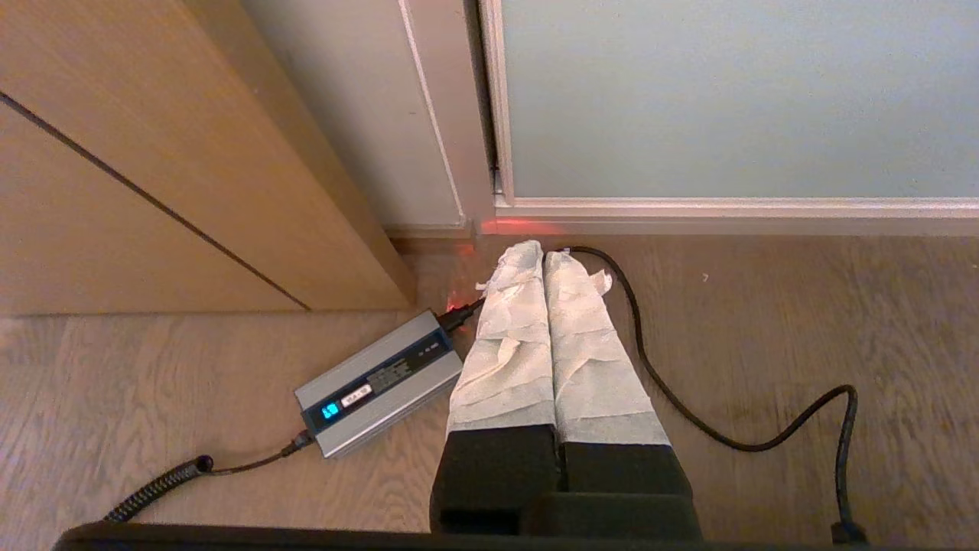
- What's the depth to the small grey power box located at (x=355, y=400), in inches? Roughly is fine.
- 26 in.
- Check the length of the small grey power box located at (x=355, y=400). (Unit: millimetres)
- 220 mm.
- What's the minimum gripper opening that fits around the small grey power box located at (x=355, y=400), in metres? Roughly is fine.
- 0.11 m.
